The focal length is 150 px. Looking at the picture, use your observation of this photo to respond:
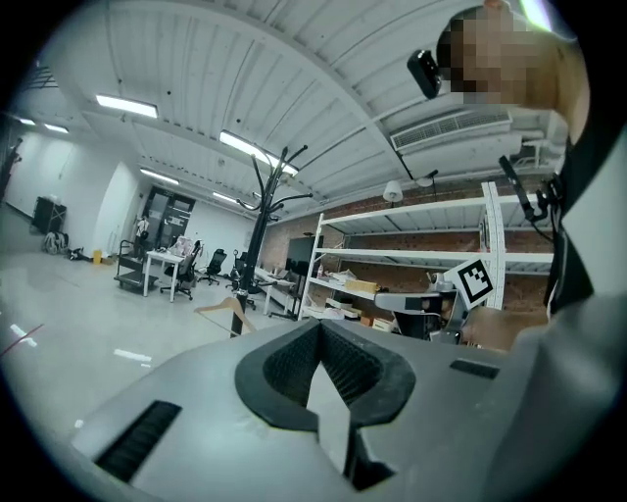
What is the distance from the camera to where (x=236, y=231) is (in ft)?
17.213

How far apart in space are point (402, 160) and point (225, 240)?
5694mm

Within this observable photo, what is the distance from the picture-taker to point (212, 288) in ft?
11.387

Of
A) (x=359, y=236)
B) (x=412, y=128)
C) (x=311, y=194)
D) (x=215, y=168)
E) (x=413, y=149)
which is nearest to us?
(x=311, y=194)

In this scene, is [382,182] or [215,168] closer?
[382,182]

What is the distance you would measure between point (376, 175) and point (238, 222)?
5.019 m

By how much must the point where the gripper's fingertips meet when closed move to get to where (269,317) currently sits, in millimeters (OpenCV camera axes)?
(-907, 1320, 2622)

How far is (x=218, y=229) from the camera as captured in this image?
486.8 cm

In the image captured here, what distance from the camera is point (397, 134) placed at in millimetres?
1223

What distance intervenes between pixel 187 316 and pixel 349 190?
12.166ft

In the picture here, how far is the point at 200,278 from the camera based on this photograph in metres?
3.742

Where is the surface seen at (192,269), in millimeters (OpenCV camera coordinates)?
(-2435, 405, 2430)

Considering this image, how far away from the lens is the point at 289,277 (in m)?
3.339

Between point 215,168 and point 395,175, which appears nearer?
point 395,175

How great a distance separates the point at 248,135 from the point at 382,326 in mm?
3171

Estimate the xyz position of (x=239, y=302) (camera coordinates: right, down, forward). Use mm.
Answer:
(-322, 230, 572)

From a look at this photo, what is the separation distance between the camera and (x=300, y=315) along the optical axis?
1986 millimetres

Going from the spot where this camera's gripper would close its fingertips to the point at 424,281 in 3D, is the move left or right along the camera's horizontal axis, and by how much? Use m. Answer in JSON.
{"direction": "right", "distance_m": 1.268}

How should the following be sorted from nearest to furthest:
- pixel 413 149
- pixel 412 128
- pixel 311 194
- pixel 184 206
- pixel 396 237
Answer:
pixel 311 194 < pixel 412 128 < pixel 413 149 < pixel 396 237 < pixel 184 206

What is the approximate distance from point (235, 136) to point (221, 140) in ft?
0.744

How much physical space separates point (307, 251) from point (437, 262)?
204.9 cm

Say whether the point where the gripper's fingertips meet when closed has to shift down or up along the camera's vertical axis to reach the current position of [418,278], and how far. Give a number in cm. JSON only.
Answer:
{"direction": "down", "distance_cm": 30.5}

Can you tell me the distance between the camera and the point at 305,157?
2.225 metres

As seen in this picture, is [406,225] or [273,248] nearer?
[406,225]

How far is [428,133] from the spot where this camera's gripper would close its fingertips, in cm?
188.6

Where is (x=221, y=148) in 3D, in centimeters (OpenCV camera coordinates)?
(-162.4, -175.8, 203.0)

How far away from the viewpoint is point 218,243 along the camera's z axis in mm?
4864
